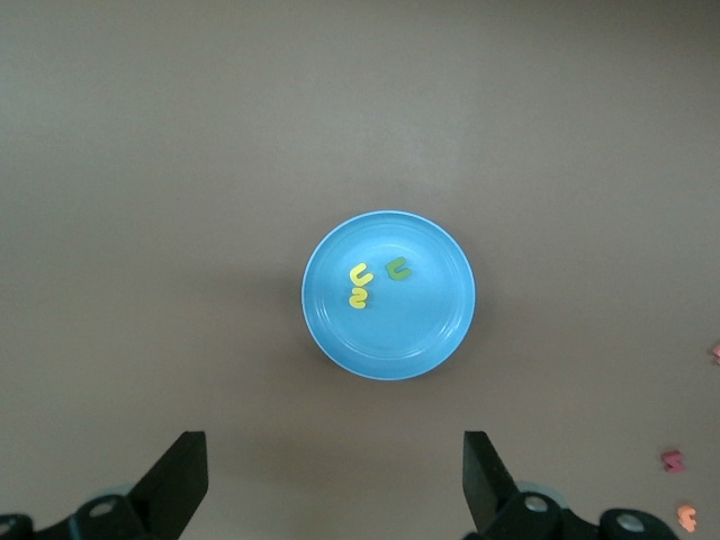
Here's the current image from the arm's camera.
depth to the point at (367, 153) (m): 0.498
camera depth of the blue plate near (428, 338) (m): 0.521
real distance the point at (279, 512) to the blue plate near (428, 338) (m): 0.308
